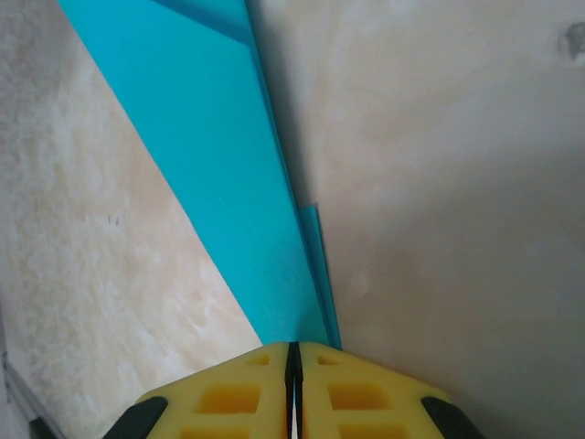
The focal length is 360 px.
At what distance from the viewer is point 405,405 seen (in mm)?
61

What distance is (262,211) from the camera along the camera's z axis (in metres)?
0.091

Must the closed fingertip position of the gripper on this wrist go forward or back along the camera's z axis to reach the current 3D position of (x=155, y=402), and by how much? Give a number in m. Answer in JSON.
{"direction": "back", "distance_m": 0.031}

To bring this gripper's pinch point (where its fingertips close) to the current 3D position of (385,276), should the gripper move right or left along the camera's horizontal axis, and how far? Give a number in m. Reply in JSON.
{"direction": "right", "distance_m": 0.019}

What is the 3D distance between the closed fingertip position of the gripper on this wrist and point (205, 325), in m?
0.048

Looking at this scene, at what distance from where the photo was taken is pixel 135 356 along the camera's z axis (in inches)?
6.97

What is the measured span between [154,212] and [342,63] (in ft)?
0.329

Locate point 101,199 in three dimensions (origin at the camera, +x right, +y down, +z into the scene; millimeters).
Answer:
(-99, -12, 186)

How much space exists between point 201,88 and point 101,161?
0.372ft

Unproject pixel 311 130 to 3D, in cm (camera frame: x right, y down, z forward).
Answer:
(0.4, -2.2, 8.7)

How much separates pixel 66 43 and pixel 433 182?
0.222m

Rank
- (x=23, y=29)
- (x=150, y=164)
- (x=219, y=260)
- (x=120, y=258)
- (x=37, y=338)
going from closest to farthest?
(x=219, y=260) < (x=150, y=164) < (x=120, y=258) < (x=23, y=29) < (x=37, y=338)

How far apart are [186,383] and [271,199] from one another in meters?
0.044

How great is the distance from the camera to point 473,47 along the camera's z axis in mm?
61

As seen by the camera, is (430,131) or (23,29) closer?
(430,131)

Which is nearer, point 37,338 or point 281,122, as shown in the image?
point 281,122

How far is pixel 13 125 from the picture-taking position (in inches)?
12.31

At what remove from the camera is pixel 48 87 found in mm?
229

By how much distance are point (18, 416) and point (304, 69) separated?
1.981 feet

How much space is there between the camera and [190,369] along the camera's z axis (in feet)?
0.461

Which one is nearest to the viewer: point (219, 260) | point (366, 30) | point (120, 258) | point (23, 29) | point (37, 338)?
point (366, 30)

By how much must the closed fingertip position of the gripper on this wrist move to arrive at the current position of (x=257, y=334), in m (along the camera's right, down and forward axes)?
(-0.011, -0.003, 0.010)

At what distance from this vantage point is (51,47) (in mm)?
216

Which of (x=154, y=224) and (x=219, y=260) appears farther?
(x=154, y=224)

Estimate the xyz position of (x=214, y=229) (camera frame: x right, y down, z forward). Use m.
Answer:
(-0.023, 0.002, 0.104)

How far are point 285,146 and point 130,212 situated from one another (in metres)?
0.102

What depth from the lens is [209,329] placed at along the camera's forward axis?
127 millimetres
